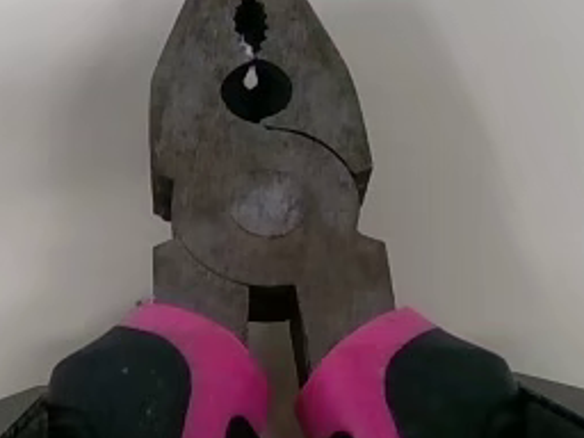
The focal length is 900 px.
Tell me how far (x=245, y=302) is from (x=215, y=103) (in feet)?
0.10

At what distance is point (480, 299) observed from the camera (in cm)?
10.8

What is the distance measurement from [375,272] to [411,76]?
1.49 inches

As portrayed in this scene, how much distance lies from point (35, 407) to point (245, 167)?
0.04 metres

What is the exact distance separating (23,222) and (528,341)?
6.4 centimetres

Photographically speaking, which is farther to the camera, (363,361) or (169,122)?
(169,122)

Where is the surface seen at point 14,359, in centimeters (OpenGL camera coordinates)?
(-3.3, -1.7, -10.3)

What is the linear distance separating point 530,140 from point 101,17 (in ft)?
0.21

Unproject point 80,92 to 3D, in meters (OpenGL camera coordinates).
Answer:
(-0.030, 0.017, -0.126)

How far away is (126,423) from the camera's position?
8.4 centimetres

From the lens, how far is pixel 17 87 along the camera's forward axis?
12.7cm

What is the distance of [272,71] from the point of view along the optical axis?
0.12 metres

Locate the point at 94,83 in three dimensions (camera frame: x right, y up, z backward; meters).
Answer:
(-0.028, 0.019, -0.127)

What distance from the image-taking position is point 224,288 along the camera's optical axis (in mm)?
100

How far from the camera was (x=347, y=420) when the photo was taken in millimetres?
86

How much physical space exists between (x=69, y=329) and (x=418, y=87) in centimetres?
5.9

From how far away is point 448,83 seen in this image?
13.0 centimetres

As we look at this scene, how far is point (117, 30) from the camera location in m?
0.13

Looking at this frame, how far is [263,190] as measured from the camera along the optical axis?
108 mm
